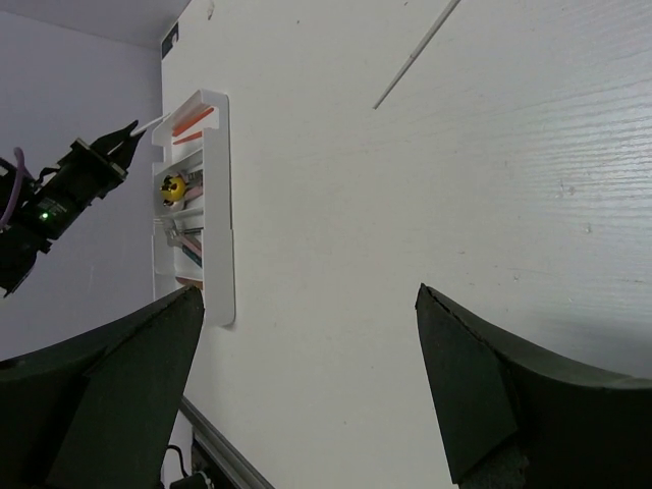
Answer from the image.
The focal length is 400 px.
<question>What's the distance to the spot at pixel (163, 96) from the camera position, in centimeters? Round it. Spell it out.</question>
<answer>eighty-one centimetres</answer>
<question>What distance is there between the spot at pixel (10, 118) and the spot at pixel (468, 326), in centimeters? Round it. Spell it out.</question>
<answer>eighty-eight centimetres</answer>
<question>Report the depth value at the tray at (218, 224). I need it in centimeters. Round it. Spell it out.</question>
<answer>fifty-four centimetres</answer>
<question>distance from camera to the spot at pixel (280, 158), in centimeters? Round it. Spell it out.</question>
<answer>forty-five centimetres</answer>
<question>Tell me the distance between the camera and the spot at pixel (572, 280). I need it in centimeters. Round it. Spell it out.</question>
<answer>twenty-one centimetres</answer>
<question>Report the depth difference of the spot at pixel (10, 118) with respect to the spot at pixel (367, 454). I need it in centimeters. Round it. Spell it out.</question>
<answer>thirty-five centimetres</answer>
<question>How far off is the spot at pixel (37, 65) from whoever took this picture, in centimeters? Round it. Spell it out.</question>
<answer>seventy-two centimetres</answer>
